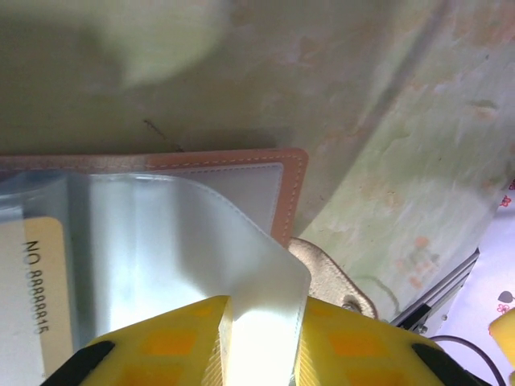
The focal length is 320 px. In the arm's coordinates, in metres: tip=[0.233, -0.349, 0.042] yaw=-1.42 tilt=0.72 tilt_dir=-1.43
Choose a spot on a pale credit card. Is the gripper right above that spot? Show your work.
Pale credit card: at (36, 273)
Going straight down, the gripper lands at: (261, 291)
Offset right in the image ≈ -0.049 m
Offset up in the image ≈ 0.027 m
Image right, in the arm's axes = (cos(yaw), sin(yaw)) = (cos(-1.42), sin(-1.42)) = (0.150, -0.989)
Image up, in the arm's axes = (-sin(yaw), cos(yaw)) = (0.989, 0.150)
Move = offset right * image right + offset up * image up = -0.049 * (0.150, -0.989) + 0.027 * (0.989, 0.150) = (0.019, 0.053) m
Goal = tip + move = (0.233, -0.349) + (0.019, 0.053) = (0.252, -0.296) m
Length of the move = sqrt(0.019^2 + 0.053^2) = 0.056 m
Lined up (within 0.02 m)? 0.056 >= 0.02, so no
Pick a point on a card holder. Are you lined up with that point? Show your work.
Card holder: at (241, 161)
Going straight down, the gripper lands at: (261, 291)
Offset right in the image ≈ 0.008 m, ignoring height (the point only appears left of the landing spot because of the viewpoint)
Offset up in the image ≈ 0.034 m
Image right, in the arm's axes = (cos(yaw), sin(yaw)) = (cos(-1.42), sin(-1.42)) = (0.150, -0.989)
Image up, in the arm's axes = (-sin(yaw), cos(yaw)) = (0.989, 0.150)
Move = offset right * image right + offset up * image up = 0.008 * (0.150, -0.989) + 0.034 * (0.989, 0.150) = (0.035, -0.003) m
Goal = tip + move = (0.233, -0.349) + (0.035, -0.003) = (0.268, -0.352) m
Length of the move = sqrt(0.035^2 + (-0.003)^2) = 0.035 m
Lined up (within 0.02 m)? 0.035 >= 0.02, so no
